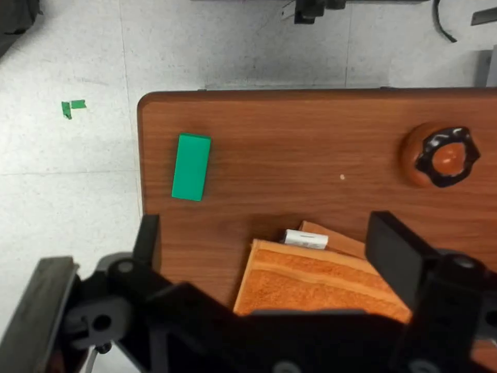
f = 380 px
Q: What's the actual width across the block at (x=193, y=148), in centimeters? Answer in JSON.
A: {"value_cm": 2.8}
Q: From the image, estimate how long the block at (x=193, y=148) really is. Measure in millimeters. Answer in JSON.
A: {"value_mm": 60}
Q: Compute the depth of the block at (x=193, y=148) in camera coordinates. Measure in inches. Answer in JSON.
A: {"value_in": 13.3}
